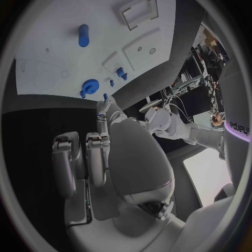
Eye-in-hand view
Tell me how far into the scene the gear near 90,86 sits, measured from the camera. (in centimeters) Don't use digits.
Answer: twenty-one centimetres
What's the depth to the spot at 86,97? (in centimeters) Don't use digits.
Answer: twenty-seven centimetres
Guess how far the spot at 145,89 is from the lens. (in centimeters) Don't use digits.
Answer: fifty-one centimetres
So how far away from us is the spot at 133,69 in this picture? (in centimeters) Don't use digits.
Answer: twenty-four centimetres
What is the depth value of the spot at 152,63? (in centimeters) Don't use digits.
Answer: twenty-three centimetres
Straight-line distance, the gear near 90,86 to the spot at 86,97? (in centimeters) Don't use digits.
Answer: eight centimetres
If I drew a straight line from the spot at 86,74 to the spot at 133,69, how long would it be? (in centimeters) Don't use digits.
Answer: seventeen centimetres
